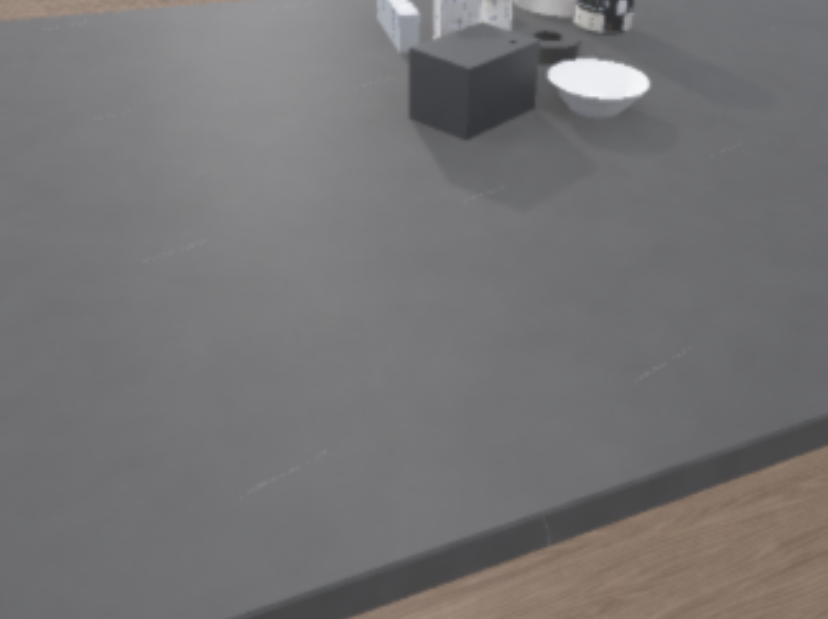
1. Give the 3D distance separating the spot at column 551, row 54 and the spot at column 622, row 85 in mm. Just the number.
107
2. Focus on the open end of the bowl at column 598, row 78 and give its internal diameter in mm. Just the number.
92
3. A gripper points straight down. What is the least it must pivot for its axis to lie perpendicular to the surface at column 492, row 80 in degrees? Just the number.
90
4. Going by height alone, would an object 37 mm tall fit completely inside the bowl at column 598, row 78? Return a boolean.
False
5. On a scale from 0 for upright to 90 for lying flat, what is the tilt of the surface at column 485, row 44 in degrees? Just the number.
89
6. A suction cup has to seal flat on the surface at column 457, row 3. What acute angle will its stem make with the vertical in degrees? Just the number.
90
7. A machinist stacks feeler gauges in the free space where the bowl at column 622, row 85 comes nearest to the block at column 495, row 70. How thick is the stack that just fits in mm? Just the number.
12
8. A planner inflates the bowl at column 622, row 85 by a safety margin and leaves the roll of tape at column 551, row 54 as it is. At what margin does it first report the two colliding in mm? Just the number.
66
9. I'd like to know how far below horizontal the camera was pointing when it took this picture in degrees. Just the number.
34
